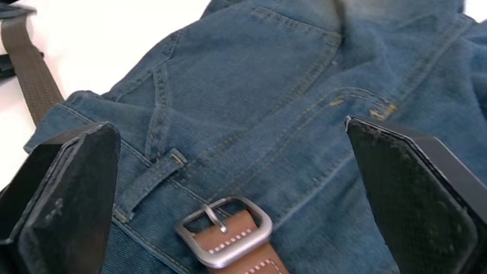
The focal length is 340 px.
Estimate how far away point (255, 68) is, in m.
0.279
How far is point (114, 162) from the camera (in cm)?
9.5
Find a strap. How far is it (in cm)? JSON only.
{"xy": [39, 90], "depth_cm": 31.3}
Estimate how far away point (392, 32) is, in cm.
26.6
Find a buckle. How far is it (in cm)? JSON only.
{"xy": [220, 259], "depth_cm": 14.6}
